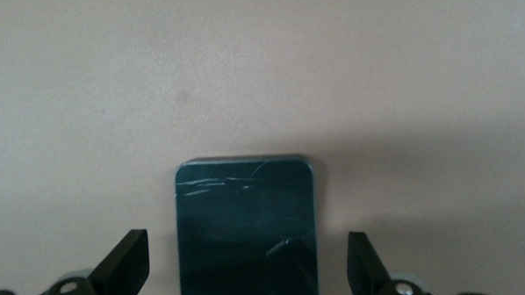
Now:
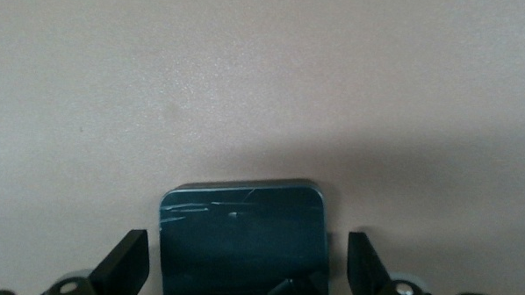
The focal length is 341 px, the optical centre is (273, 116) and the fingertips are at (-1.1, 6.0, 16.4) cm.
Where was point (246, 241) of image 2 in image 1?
[251, 209]
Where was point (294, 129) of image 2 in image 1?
[289, 112]
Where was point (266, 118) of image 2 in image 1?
[265, 103]
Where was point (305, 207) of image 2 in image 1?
[299, 180]
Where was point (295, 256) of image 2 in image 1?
[290, 220]
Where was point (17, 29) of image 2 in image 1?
[45, 22]
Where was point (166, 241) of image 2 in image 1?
[181, 209]
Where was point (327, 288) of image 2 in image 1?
[316, 247]
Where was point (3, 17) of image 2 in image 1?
[32, 12]
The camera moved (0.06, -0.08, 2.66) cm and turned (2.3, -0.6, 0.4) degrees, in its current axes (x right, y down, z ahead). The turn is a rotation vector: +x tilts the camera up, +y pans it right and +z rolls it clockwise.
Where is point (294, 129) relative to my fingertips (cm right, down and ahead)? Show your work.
Match in image 1: (289, 112)
Lens distortion: small
Corrected for the turn = (289, 112) rotated by (-2.3, 0.6, -0.4) degrees = (293, 126)
Disparity in y = 126 − 129 = -3 px, too small to triangulate
Depth ≈ 16.1 cm
Right of the camera = (x − centre x) × depth ÷ focal length = (294 − 273) × 16.1 ÷ 341 = 1.0 cm
Down from the camera = (y − centre y) × depth ÷ focal length = (129 − 116) × 16.1 ÷ 341 = 0.6 cm
From the fingertips = (right, down, depth) − fingertips = (1.0, 0.6, 16.1) − (-1.1, 6.0, 16.4) = (2.1, -5.4, -0.3) cm
If I closed now, would that point be between the fingertips? no
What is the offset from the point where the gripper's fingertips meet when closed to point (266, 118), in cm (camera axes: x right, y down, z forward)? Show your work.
Match in image 1: (265, 103)
Lens distortion: small
Corrected for the turn = (265, 103) rotated by (-2.3, 0.6, -0.4) degrees = (269, 117)
Disparity in x = 269 − 266 = 3 px, too small to triangulate
Depth ≈ 16.2 cm
Right of the camera = (x − centre x) × depth ÷ focal length = (266 − 273) × 16.2 ÷ 341 = -0.3 cm
Down from the camera = (y − centre y) × depth ÷ focal length = (118 − 116) × 16.2 ÷ 341 = 0.1 cm
From the fingertips = (right, down, depth) − fingertips = (-0.3, 0.1, 16.2) − (-1.1, 6.0, 16.4) = (0.8, -5.9, -0.2) cm
If I closed now, would that point be between the fingertips? no
